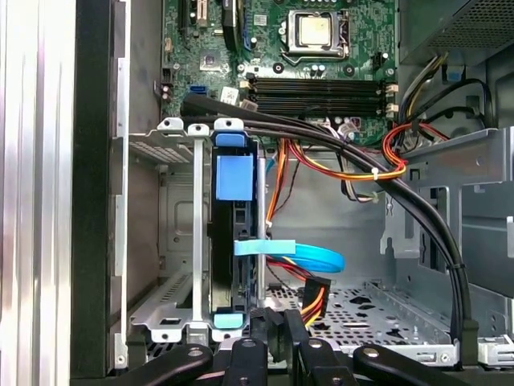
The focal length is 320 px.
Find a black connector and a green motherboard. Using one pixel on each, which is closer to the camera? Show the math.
Black connector: at (315, 283), depth ≈ 19.4 cm
Green motherboard: at (197, 55), depth ≈ 32.6 cm
Depths: 19.4 < 32.6
Answer: black connector
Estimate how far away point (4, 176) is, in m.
0.334
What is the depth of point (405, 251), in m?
0.288
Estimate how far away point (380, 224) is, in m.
0.347
